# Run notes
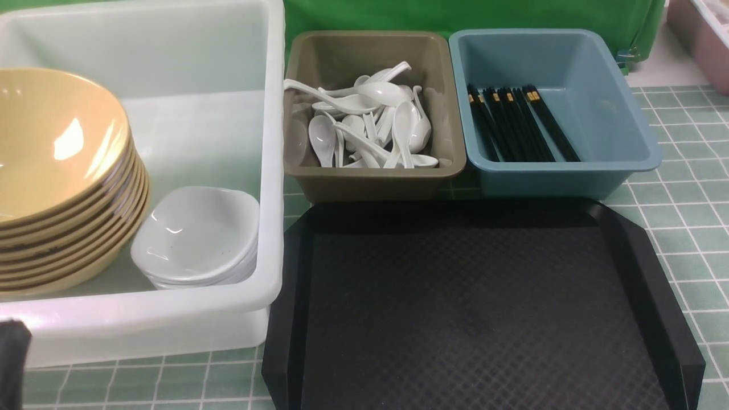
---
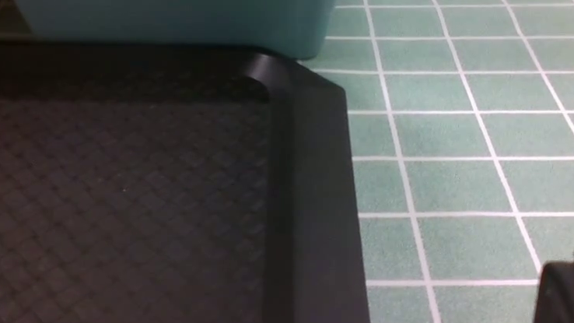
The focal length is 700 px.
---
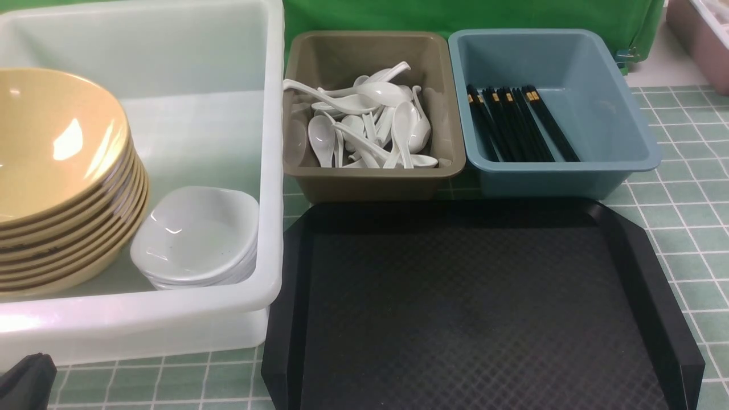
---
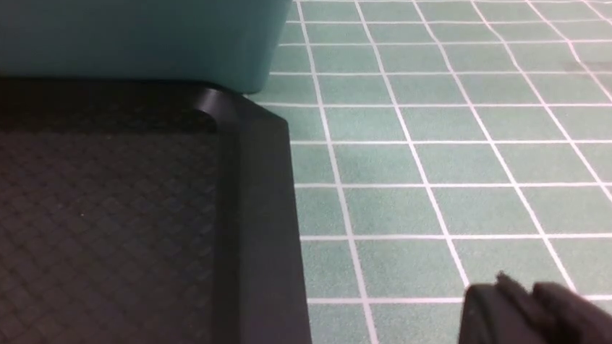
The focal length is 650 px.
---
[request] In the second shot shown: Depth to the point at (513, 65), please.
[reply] 15.9 in
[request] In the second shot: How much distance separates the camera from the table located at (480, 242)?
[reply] 11.9 in
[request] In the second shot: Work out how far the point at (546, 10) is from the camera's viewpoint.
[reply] 17.9 in
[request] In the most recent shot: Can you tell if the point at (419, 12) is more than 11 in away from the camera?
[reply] yes
